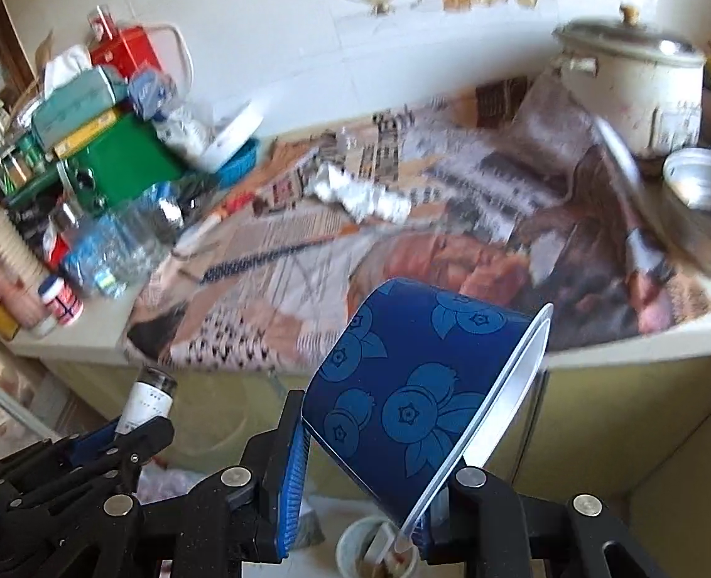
Straight-line distance, point <574, 141> to the blue cup at <409, 390>? Use a full sentence. -> Measured in 3D, the distance from point <574, 141> to the blue cup at <409, 390> is 48.8 cm.
Compute the norm of the vector from point <237, 250> to point <175, 422>. Use a full sentence. -> The segment joining point <237, 250> and point <175, 422> has a length of 40.2 cm.
Please compare the blue cup at <409, 390> and point <260, 274> and say which is nearer to the camera. Use a full sentence. -> Of the two, the blue cup at <409, 390> and point <260, 274>, the one nearest the camera is the blue cup at <409, 390>.
Compare the depth of point <175, 422> and point <218, 366>; which is closer to the camera? Use a full sentence. -> Comparing point <175, 422> and point <218, 366>, the smaller distance from the camera belongs to point <218, 366>.
